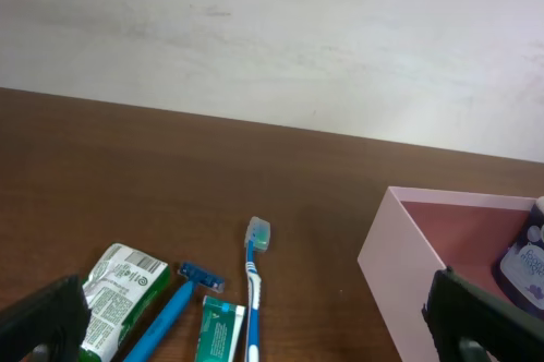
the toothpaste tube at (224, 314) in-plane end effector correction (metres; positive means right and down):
-0.028, 0.149
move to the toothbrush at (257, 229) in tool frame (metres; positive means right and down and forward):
-0.003, 0.144, 0.224
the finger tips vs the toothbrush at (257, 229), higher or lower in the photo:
lower
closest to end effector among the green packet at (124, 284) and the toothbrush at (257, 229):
green packet
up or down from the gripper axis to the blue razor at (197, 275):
down
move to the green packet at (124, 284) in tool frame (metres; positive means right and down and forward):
-0.097, 0.116, 0.120
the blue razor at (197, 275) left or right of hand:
left
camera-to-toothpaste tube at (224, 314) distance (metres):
0.271
